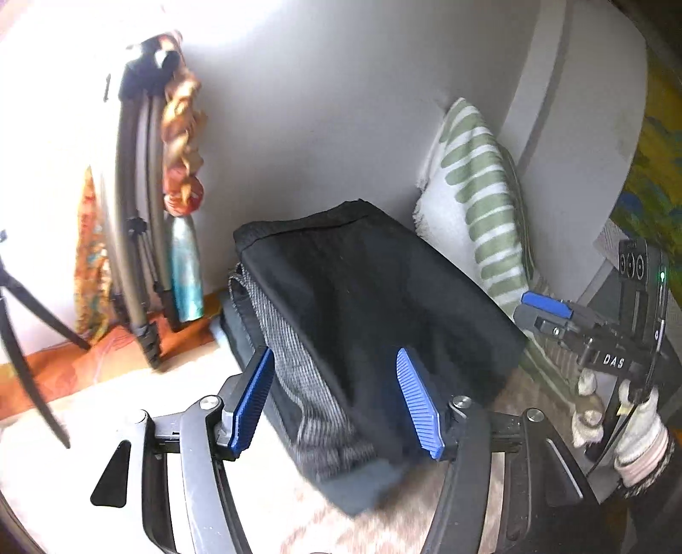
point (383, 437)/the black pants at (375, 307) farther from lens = black pants at (375, 307)
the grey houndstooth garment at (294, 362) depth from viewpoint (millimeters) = 184
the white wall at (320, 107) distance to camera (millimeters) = 272
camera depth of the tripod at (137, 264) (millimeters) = 169
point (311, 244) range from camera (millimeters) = 247
